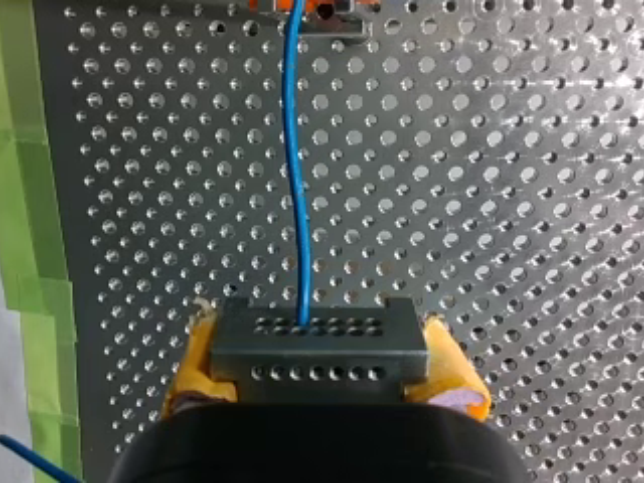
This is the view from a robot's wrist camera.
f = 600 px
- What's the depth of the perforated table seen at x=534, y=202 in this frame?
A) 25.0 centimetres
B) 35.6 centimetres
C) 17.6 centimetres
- B)
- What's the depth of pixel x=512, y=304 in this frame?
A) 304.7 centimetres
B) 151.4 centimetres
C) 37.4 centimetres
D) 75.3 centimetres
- C)
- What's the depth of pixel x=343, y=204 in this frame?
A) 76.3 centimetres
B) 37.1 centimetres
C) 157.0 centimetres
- B)
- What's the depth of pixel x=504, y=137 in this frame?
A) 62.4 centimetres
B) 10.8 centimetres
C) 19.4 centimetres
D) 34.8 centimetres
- D)
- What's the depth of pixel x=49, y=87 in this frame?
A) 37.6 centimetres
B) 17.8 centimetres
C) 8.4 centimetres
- A)
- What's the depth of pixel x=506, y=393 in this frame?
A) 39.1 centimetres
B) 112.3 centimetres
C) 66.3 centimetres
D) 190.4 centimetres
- A)
